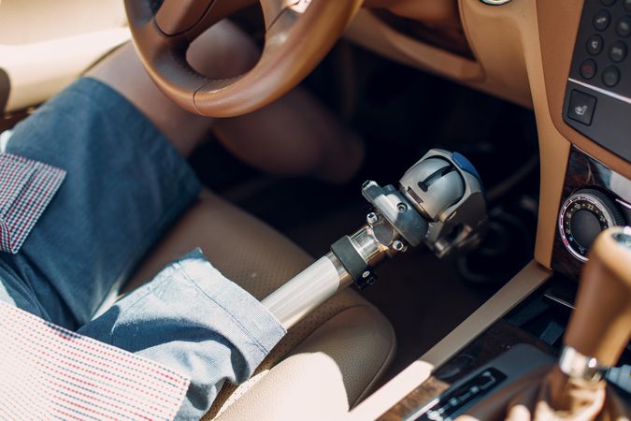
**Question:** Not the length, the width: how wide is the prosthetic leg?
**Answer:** 10.0 centimeters

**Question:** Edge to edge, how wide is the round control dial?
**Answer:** 6.2 centimeters

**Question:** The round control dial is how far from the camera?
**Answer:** 92.1 centimeters

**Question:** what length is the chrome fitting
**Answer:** 3.6 centimeters

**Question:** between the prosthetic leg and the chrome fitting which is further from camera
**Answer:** The prosthetic leg

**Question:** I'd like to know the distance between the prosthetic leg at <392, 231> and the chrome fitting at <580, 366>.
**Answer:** 24.6 centimeters

